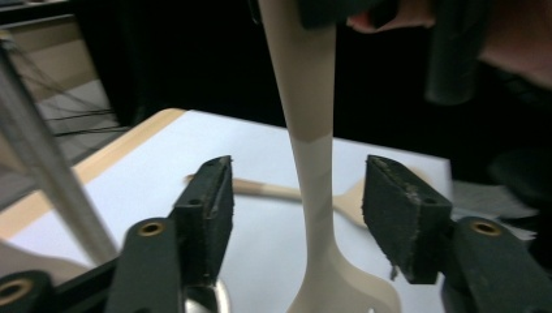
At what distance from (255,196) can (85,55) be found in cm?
170.2

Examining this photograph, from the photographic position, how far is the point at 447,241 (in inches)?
2.69

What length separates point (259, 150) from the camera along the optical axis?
493 millimetres

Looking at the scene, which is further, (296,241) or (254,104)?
(254,104)

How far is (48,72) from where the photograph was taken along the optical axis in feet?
4.734

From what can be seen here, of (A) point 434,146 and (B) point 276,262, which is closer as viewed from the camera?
(B) point 276,262

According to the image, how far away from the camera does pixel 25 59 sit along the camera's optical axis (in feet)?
4.387

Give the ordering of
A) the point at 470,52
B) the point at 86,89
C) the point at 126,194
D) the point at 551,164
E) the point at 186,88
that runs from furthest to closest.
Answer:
1. the point at 86,89
2. the point at 186,88
3. the point at 126,194
4. the point at 551,164
5. the point at 470,52

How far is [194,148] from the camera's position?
0.503 meters

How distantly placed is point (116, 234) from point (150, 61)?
1241mm

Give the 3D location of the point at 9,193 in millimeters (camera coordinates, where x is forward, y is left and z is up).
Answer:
(1406, 1335, -184)

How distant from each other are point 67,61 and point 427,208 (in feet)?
6.309

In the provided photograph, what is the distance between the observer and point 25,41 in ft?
4.348

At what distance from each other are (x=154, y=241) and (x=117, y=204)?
38.7 cm

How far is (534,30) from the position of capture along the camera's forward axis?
149 millimetres

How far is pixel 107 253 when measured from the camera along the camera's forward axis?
7.34 inches

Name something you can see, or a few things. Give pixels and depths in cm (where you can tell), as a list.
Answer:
- wooden utensil (261, 189): 39.7 cm
- handle (311, 162)

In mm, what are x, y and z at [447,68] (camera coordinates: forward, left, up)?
(152, -93, 48)
